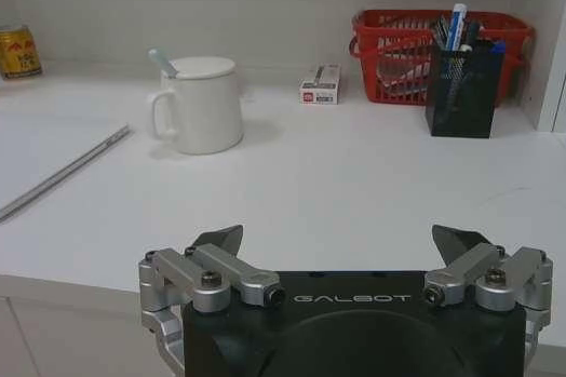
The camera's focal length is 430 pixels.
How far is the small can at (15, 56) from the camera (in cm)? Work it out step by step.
True size: about 9.0 cm
Edges: (8, 27), (21, 78)
Size in pixels = sqrt((21 - 8)^2 + (78 - 27)^2) = 53 px
Depth = focal length * true size / size in pixels = 430 * 9.0 / 53 = 73.0 cm
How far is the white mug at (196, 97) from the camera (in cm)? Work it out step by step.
True size: about 11.8 cm
Edges: (196, 56), (196, 155)
Size in pixels = 155 - 56 = 99 px
Depth = focal length * true size / size in pixels = 430 * 11.8 / 99 = 51.3 cm
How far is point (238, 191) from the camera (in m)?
0.42
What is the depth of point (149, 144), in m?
0.53
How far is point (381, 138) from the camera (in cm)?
53.4
